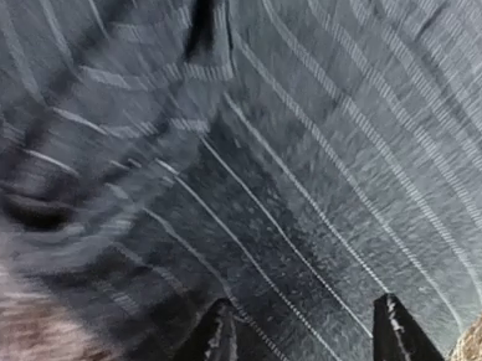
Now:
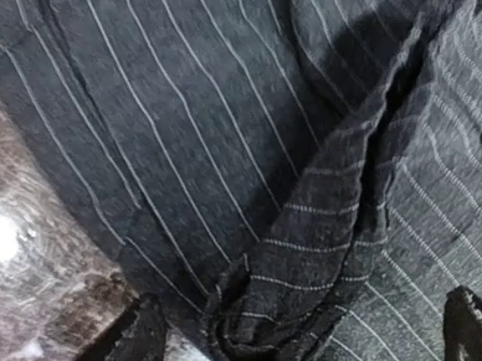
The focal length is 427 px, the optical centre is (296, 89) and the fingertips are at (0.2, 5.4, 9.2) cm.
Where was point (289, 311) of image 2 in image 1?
[91, 161]
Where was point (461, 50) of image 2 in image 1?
out of view
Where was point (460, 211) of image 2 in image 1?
[343, 72]
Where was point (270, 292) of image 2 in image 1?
[66, 132]
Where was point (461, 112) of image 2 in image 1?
out of view
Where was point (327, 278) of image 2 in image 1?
[147, 116]
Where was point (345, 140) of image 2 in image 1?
out of view
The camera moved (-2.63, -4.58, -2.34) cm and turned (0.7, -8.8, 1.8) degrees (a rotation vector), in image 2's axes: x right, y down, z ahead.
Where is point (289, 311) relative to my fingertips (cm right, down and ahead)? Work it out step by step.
Same point in image 1: (91, 161)
Lens distortion: too large to triangulate
Depth by eye ≈ 11.0 cm
Right of the camera ≈ -0.2 cm
Down from the camera ≈ 6.3 cm
Offset = (right, down, depth) - fingertips = (-0.2, 6.3, 11.0) - (0.2, 5.4, 9.2) = (-0.4, 0.9, 1.8) cm
Between the fingers? maybe
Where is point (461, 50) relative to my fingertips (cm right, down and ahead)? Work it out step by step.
Same point in image 1: out of view, so can't triangulate
Depth by eye ≈ 14.3 cm
Right of the camera ≈ 5.8 cm
Down from the camera ≈ -1.4 cm
Offset = (right, down, depth) - fingertips = (5.8, -1.4, 14.3) - (0.2, 5.4, 9.2) = (5.6, -6.8, 5.1) cm
Between the fingers? no
